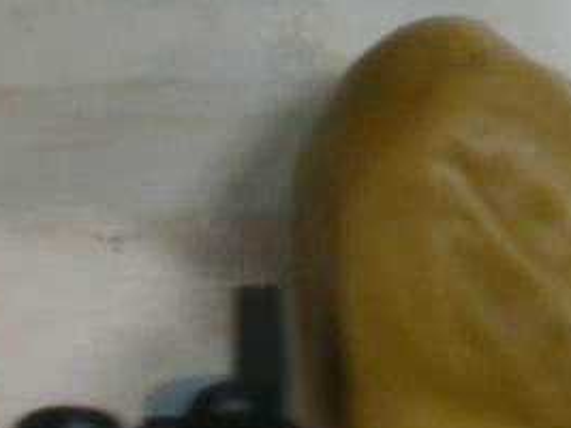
Tell me how far into the scene the potato at (482, 270) sits, measured from the camera. In m, please. No need to be exact. -> About 0.17 m from the camera.
Is the spot at pixel (63, 200) further away from the camera than the spot at pixel (450, 78)? -> yep
How far off is the pale board at (95, 78) from whoever took this picture? In m, please. No need to be exact. -> The camera is 0.23 m from the pale board at (95, 78).
Give the 3D distance separating the pale board at (95, 78) and the spot at pixel (172, 16). In m, please. No need to be exact. -> Straight line: 0.02 m.
what is distance of the spot at pixel (281, 86) to the camera
In m, please. No need to be exact. -> It's 0.23 m away.
